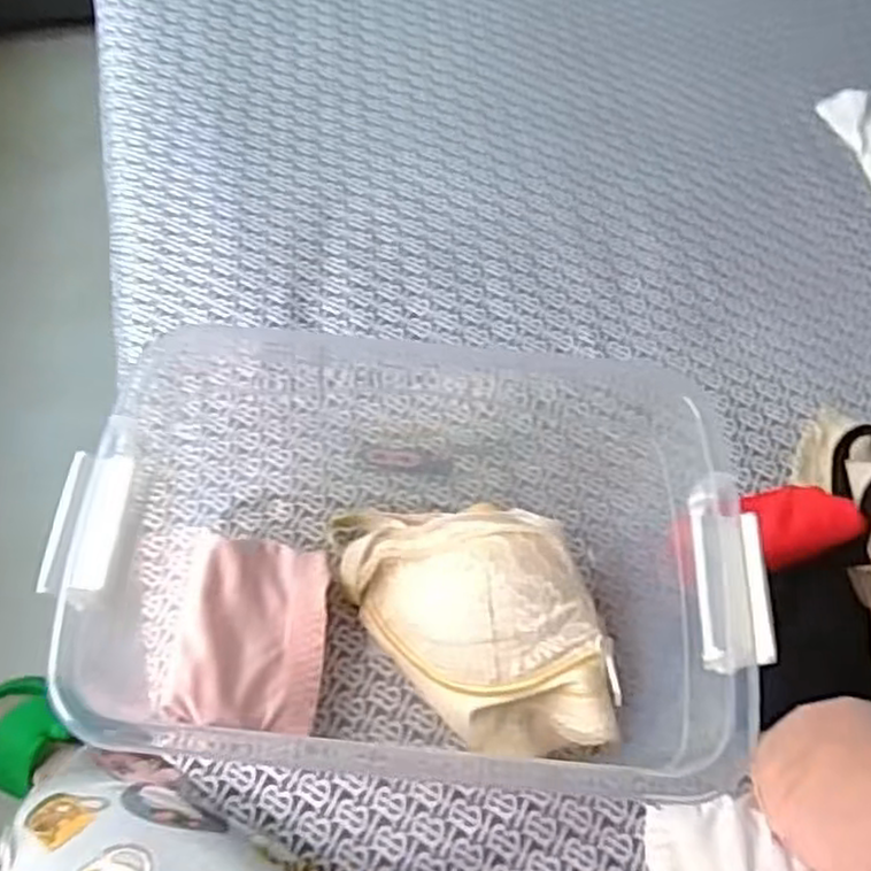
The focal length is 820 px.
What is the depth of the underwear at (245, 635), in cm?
54.5
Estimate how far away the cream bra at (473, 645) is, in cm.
53.7
